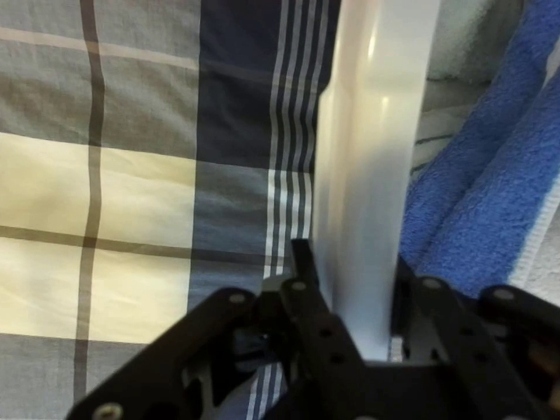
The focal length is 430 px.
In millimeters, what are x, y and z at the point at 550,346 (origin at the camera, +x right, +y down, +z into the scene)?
(66, 34, 108)

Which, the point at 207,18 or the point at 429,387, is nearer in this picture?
the point at 429,387

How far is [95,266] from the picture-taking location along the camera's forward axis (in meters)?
0.34

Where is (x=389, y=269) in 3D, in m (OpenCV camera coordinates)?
(0.035, 0.019, 0.138)

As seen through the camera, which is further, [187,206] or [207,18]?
[187,206]

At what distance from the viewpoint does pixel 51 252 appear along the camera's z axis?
0.33 meters

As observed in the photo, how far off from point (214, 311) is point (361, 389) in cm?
4.8

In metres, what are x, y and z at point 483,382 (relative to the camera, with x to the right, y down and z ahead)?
(0.038, 0.032, 0.081)

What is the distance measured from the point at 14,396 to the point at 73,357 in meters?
0.06

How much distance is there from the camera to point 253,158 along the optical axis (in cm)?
35.0

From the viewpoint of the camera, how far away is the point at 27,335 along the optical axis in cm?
33.4

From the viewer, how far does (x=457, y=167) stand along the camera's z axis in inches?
10.47

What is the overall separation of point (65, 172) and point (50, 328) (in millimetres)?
125

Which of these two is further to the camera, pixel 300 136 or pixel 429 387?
pixel 300 136

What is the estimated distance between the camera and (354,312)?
0.14 m

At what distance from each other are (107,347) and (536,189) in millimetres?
323

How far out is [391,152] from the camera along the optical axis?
0.12 m

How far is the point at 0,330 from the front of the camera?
0.33 metres

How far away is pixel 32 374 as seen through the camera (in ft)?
1.11

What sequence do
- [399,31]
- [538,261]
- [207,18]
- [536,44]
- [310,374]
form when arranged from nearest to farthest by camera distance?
1. [310,374]
2. [399,31]
3. [538,261]
4. [536,44]
5. [207,18]

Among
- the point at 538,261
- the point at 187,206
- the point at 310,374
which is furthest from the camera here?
the point at 187,206

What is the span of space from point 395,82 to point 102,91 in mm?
268

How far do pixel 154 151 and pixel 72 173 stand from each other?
2.60 inches
